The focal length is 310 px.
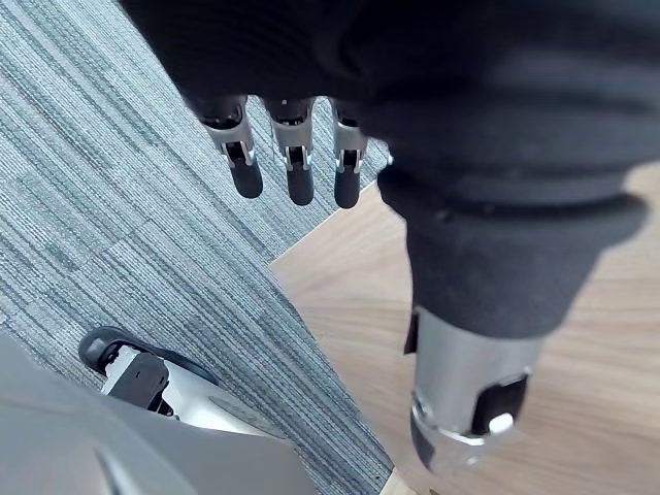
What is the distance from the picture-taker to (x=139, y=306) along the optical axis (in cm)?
44.7

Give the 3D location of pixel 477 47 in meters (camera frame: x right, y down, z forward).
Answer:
(0.017, -0.026, 0.039)

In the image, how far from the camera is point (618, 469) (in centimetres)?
15.7

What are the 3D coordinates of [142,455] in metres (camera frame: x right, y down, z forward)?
(-0.054, 0.055, 0.086)

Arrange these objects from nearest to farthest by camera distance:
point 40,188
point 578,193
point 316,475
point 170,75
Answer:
point 578,193
point 170,75
point 40,188
point 316,475

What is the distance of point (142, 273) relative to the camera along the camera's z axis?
456 millimetres

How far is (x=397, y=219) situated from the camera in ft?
0.61

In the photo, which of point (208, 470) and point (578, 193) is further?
point (208, 470)

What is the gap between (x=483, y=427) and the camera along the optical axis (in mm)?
67

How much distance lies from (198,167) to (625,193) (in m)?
0.56

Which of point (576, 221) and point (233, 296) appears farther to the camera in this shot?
point (233, 296)

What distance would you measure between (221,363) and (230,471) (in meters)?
0.40

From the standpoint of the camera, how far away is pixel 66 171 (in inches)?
17.39

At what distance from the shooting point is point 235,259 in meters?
0.51

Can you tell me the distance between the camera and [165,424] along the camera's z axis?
10.3cm

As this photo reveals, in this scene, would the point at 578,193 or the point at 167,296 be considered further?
the point at 167,296

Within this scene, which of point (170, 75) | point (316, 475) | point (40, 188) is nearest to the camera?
point (170, 75)

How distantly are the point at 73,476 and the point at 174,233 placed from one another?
0.46 metres

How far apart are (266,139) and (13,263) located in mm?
403

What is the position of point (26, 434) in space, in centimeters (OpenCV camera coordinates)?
(-7.3, 4.1, 7.1)

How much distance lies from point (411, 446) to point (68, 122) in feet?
2.13

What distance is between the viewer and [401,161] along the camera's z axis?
55mm

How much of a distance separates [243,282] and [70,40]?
44.8cm
